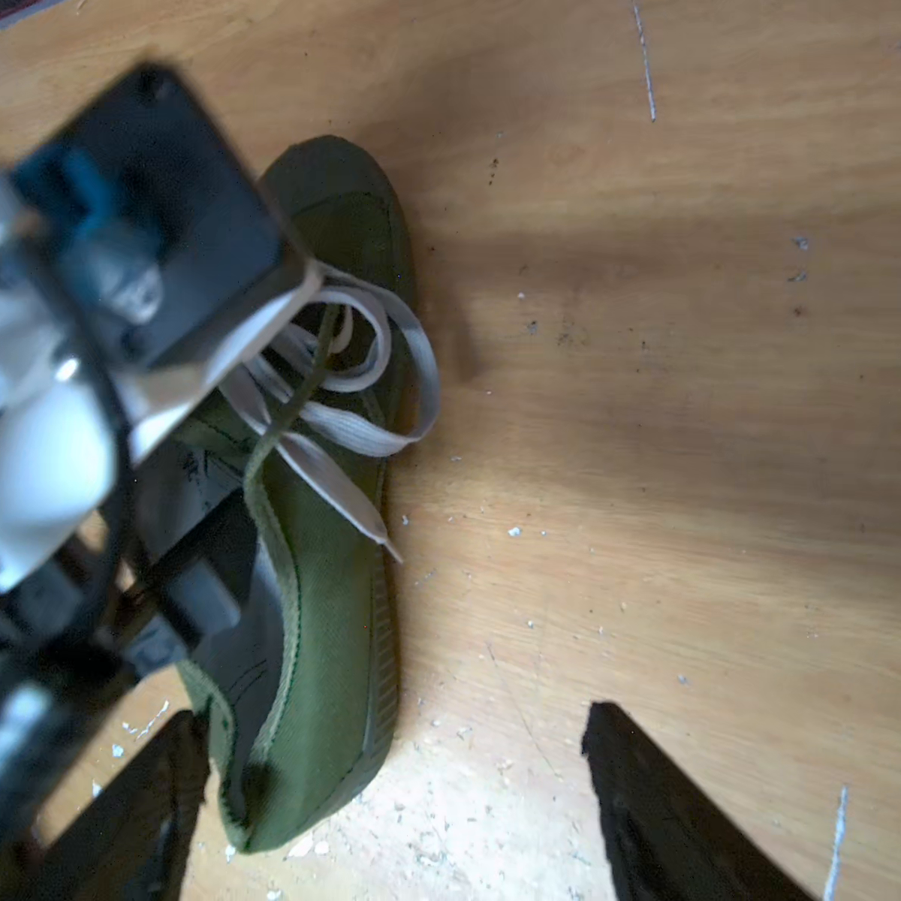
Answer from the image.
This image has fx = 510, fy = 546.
With respect to the fingers, the shoe at pixel [292, 683] is located on the left.
The approach depth from the fingertips to the shoe at pixel [292, 683] is about 5 cm.
